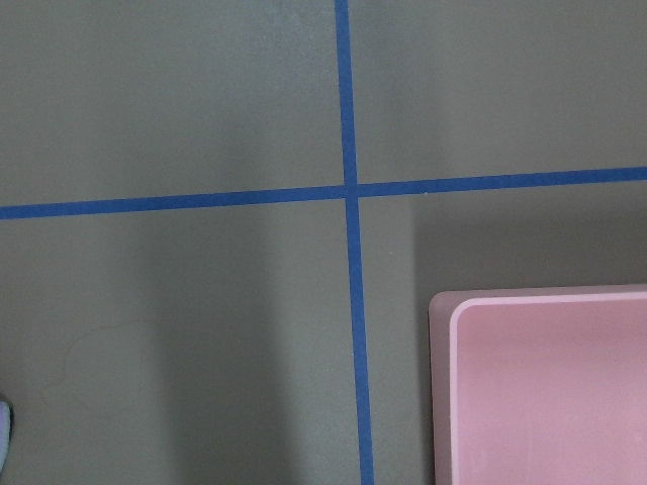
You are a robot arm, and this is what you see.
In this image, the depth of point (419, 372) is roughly 14.0 in.
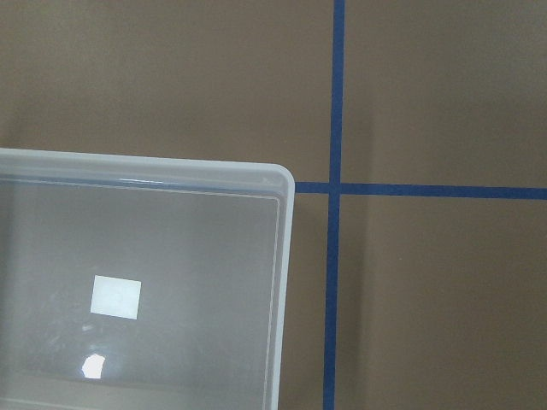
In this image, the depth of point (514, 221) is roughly 13.6 in.
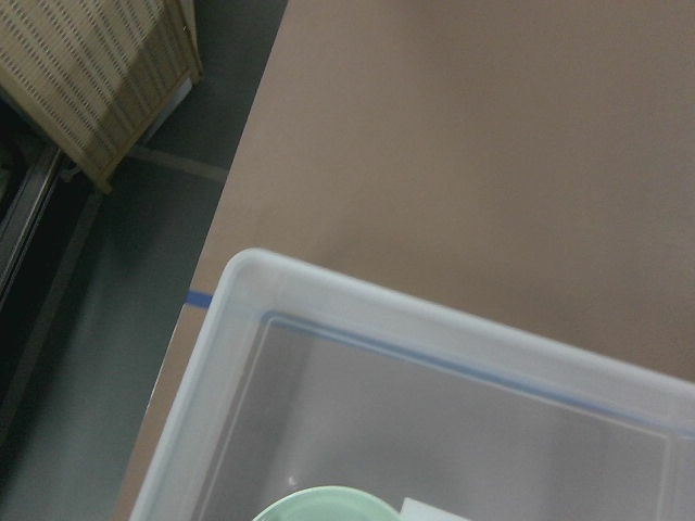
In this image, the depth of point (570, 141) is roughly 15.8 in.
